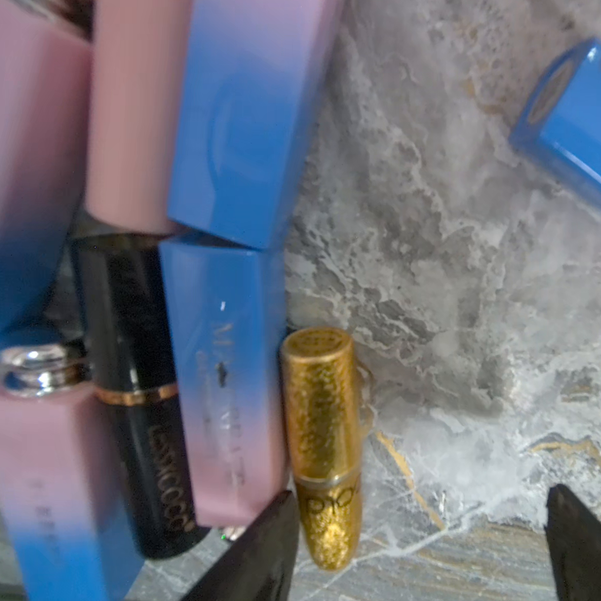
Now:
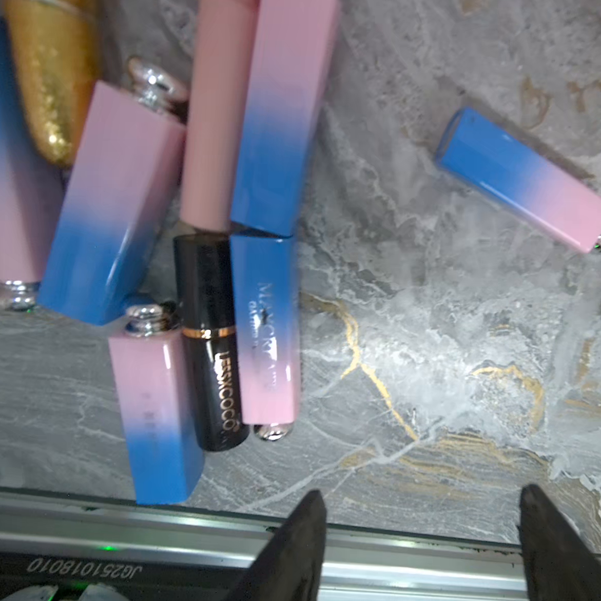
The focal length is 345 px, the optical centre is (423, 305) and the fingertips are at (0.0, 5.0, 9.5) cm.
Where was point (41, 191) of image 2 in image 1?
out of view
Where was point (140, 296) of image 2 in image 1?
[39, 327]
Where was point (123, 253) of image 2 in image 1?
out of view
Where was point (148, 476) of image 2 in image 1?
[48, 593]
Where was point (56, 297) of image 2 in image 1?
out of view
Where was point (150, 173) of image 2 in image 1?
[18, 125]
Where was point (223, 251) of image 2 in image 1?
[153, 268]
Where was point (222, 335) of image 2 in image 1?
[158, 398]
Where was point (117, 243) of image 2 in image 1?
out of view
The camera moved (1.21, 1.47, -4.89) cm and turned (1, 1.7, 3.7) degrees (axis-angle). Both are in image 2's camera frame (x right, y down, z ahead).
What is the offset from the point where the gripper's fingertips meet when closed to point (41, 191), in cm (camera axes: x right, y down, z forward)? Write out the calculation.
In image 1: out of view, so can't triangulate
Depth ≈ 10.8 cm
Right of the camera ≈ -12.0 cm
Down from the camera ≈ -3.4 cm
Offset = (right, down, depth) - fingertips = (-12.0, -3.4, 10.8) - (0.0, 5.0, 9.5) = (-12.0, -8.4, 1.3) cm
Would closing now pinch that exact spot? no
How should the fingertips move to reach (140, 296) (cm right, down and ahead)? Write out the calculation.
In image 1: (39, 327)
Lens distortion: small
Without the rotation = (39, 327) rotated by (-1, -1.7, -3.7) degrees = (17, 360)
Disparity in x = 17 - 140 = -123 px
Pixels from centre = 17 - 423 = -406 px
Depth = (focal length · move right - pixels from centre · move ahead) / disparity = (345 · 1.21 - (-406) · (-4.89)) / (-123) = (417.45 - 1985.34) / (-123) = -1567.89 / (-123) = 12.7 cm
Right of the camera = (x - centre x) · depth / focal length = (140 - 423) · 12.7 / 345 = -10.4 cm
Down from the camera = (y - centre y) · depth / focal length = (296 - 305) · 12.7 / 345 = -0.3 cm
Offset = (right, down, depth) - fingertips = (-10.4, -0.3, 12.7) - (0.0, 5.0, 9.5) = (-10.4, -5.3, 3.2) cm
Would closing now pinch that exact spot? no
